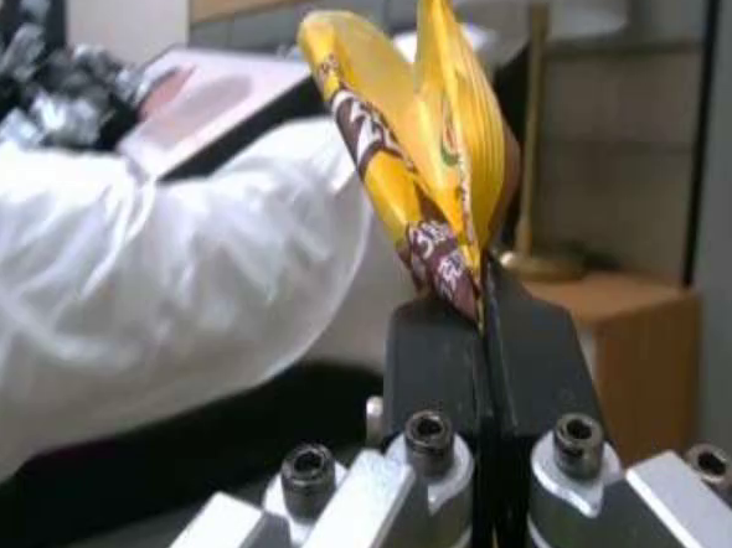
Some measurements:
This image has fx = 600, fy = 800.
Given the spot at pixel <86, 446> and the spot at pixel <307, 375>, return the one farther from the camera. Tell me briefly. The spot at pixel <307, 375> is deeper.
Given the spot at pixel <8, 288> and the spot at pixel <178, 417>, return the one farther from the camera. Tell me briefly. The spot at pixel <178, 417> is deeper.
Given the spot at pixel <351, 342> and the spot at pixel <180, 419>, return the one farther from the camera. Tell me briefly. The spot at pixel <351, 342> is deeper.
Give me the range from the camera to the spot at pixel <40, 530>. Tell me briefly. Estimated at 791 millimetres.
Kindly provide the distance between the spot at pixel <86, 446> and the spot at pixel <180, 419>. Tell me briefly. Somewhere around 123 millimetres.
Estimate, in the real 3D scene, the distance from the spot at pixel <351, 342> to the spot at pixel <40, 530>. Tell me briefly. That's roughly 491 millimetres.
